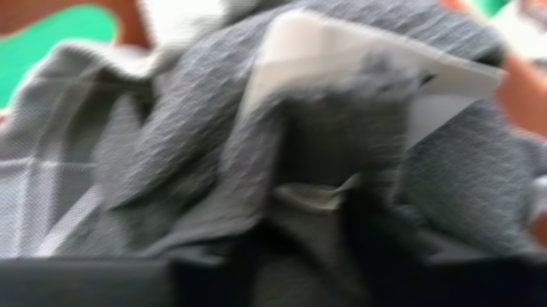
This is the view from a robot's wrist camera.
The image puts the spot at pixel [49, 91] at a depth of 125 millimetres.
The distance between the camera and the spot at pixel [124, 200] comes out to 89 millimetres.
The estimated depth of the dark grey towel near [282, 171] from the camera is 96 millimetres.
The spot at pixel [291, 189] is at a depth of 101 millimetres.
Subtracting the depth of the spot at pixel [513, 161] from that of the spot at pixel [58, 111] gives 43 millimetres.
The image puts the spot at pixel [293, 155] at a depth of 91 millimetres.
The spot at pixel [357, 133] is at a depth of 80 millimetres.
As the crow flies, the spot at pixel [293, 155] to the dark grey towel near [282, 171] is 8 millimetres.
